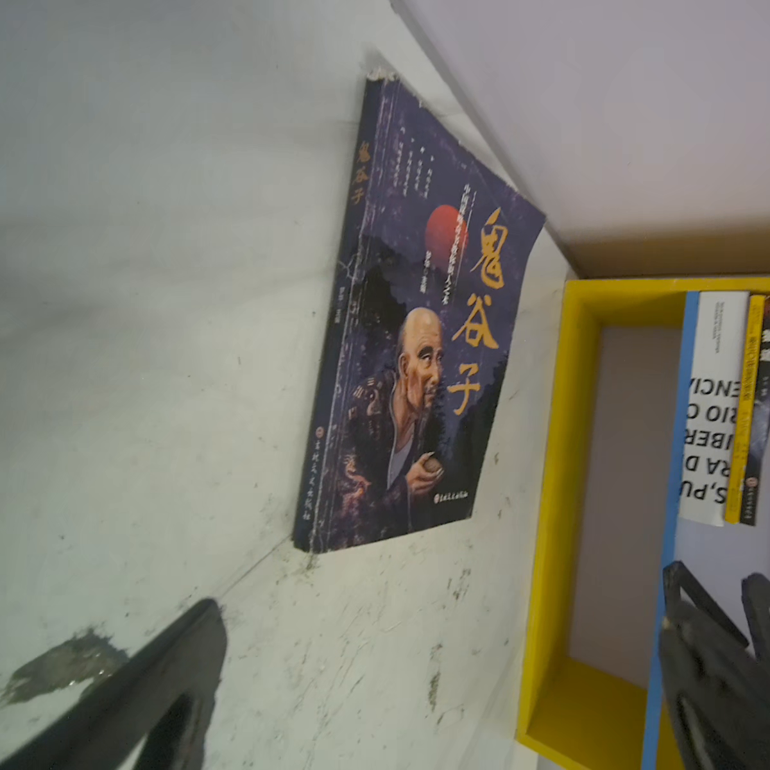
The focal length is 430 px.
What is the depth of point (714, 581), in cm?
59.2
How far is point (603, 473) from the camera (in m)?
0.68
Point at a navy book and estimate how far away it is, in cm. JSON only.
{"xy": [439, 228], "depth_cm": 24.6}
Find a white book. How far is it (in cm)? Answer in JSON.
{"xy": [721, 306], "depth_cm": 44.2}
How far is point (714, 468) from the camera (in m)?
0.43
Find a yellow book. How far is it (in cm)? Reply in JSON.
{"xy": [760, 298], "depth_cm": 42.5}
